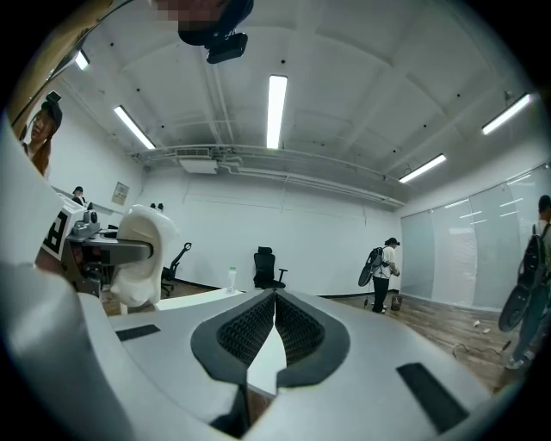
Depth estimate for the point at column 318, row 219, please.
3.24 m

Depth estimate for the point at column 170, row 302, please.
0.52 m

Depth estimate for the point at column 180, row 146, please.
2.16 m

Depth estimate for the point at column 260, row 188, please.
3.27 m

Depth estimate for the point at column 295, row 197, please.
3.31 m

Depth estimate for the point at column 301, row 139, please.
2.84 m

